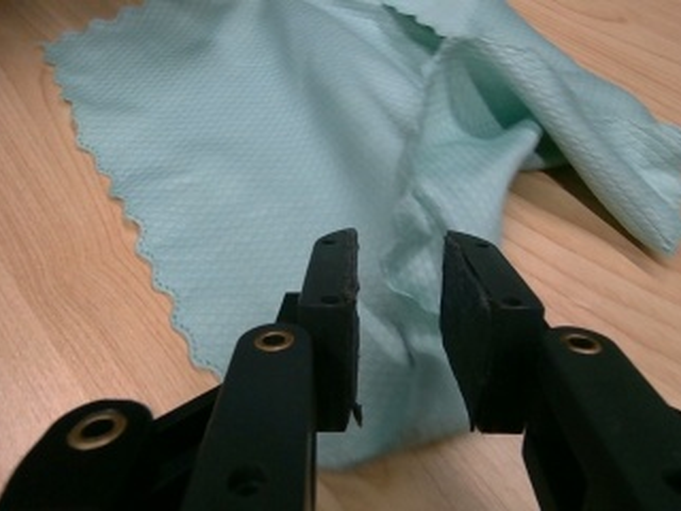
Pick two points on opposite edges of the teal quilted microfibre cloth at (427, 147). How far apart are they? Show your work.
Physical size: about 16.8 cm
Edges: (159, 287), (579, 69)
Apparent size = sqrt((579 - 159)^2 + (287 - 69)^2) = 473 px
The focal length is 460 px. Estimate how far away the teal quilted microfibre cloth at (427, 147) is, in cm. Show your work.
Depth = focal length * physical size / apparent size = 460 * 16.8 / 473 = 16.3 cm
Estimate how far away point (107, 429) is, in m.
0.059
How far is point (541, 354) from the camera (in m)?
0.070
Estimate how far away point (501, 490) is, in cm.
11.3
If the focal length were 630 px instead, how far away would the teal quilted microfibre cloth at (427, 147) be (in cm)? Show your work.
Depth = focal length * physical size / apparent size = 630 * 16.8 / 473 = 22.4 cm
